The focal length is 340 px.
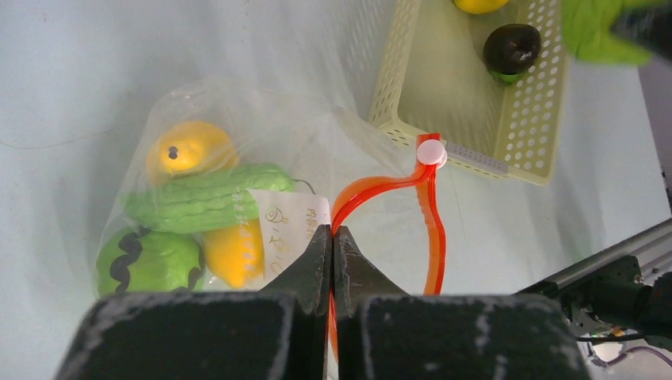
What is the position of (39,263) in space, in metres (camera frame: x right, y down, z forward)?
(-0.253, 0.061, 0.285)

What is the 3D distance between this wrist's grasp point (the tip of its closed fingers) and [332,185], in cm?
23.1

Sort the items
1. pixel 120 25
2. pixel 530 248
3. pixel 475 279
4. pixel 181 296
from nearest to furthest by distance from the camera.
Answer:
pixel 181 296, pixel 120 25, pixel 475 279, pixel 530 248

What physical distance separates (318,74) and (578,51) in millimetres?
244

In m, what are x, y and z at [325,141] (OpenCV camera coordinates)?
(-0.015, -0.055, 0.378)

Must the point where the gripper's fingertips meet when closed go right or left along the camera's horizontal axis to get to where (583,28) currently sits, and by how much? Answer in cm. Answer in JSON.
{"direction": "right", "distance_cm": 15.1}

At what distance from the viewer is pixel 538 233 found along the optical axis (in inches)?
18.84

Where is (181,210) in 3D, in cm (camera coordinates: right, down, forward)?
(-11.6, 1.5, 25.1)

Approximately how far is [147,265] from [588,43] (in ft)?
1.07

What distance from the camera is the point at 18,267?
0.920 ft

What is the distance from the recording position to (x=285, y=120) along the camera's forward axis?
0.36m

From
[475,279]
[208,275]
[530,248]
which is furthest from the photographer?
[530,248]

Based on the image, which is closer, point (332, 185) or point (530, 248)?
point (332, 185)

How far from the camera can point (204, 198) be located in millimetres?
250

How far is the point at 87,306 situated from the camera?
0.29 m

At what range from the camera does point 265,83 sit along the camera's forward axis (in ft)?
1.18

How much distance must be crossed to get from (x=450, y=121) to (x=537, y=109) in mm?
104

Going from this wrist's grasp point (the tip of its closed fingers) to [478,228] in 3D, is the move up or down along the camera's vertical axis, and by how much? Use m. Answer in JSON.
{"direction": "down", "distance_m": 0.030}

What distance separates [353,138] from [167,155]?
0.20 m

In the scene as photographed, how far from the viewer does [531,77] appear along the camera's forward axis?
435mm

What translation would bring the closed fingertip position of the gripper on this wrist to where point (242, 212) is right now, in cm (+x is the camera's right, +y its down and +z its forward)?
(-7.1, -0.2, 10.8)

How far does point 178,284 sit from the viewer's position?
0.834 ft

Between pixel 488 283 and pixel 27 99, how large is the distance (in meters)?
0.53

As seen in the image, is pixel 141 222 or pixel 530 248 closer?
pixel 141 222

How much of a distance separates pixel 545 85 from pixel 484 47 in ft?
0.30

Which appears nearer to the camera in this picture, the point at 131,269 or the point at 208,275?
the point at 131,269

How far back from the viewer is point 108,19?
0.31 metres
